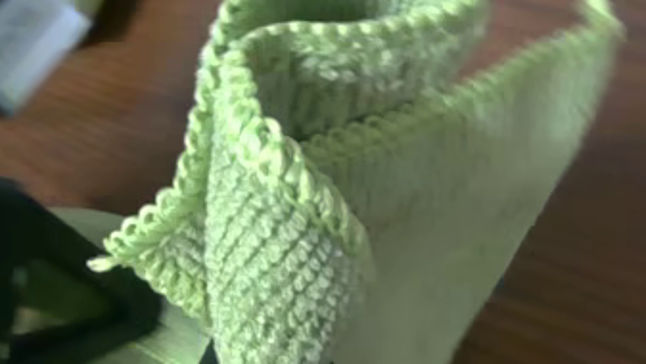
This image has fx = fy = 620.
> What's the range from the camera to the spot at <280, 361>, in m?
Depth: 0.072 m.
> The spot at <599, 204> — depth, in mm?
I'd say 214 mm.
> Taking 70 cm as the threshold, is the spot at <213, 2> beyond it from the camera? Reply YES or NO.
NO
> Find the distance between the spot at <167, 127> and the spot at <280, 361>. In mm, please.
That's roughly 225 mm.
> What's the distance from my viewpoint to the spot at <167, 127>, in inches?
The depth is 11.1 in.
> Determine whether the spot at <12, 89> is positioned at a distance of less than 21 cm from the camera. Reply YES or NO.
YES
